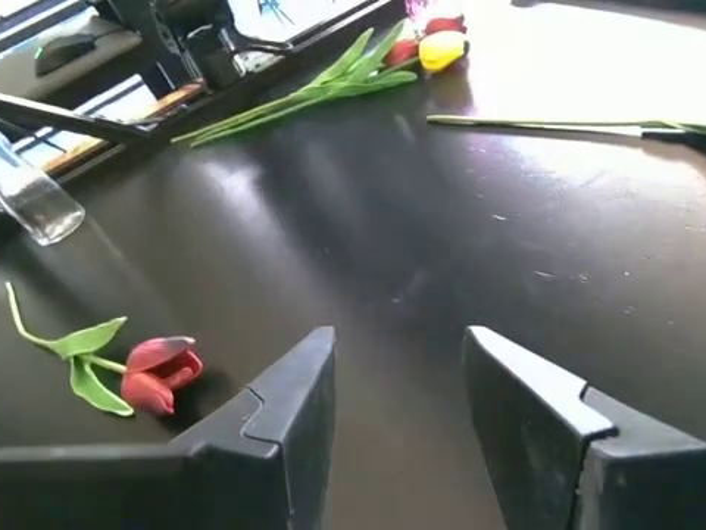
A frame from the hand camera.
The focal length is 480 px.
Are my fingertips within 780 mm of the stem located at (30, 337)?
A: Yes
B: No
A
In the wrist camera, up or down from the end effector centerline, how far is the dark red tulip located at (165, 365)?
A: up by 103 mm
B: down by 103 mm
B
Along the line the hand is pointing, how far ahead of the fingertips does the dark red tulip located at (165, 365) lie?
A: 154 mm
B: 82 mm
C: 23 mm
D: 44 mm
A
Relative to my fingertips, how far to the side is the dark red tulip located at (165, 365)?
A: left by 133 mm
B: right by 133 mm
A
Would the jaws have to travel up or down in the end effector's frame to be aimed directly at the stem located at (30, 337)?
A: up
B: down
B
